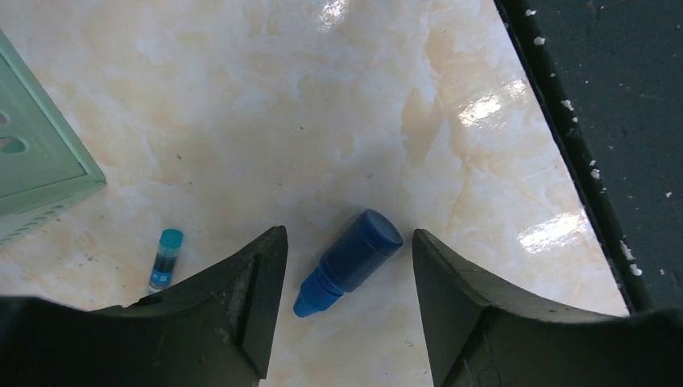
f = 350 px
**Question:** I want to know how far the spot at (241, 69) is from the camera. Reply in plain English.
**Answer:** Looks like 141 mm.

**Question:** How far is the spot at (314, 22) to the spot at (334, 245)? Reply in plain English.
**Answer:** Approximately 88 mm.

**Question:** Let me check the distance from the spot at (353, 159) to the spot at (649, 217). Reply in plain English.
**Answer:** roughly 118 mm

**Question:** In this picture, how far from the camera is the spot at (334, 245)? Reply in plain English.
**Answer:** The camera is 146 mm from the spot at (334, 245).

